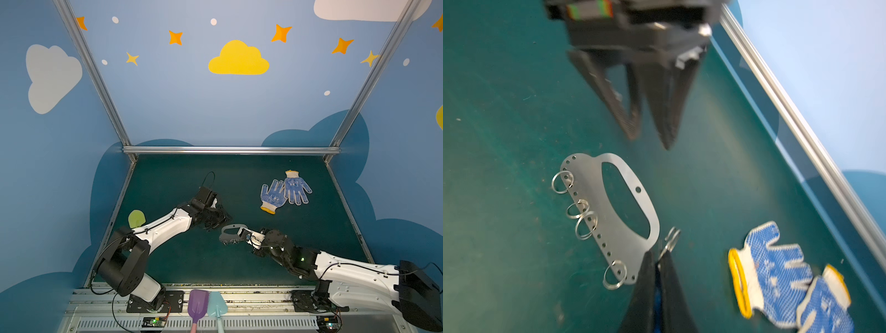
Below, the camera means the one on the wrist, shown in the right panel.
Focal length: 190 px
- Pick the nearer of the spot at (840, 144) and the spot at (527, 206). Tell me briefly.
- Looks like the spot at (527, 206).
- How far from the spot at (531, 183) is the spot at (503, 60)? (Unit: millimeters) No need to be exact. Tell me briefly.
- It's about 151 millimeters.
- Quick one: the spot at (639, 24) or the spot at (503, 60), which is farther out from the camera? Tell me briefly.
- The spot at (503, 60) is farther.
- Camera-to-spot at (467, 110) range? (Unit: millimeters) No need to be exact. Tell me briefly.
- That's 174 millimeters.
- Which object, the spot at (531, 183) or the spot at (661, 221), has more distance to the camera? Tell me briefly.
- The farther one is the spot at (661, 221).
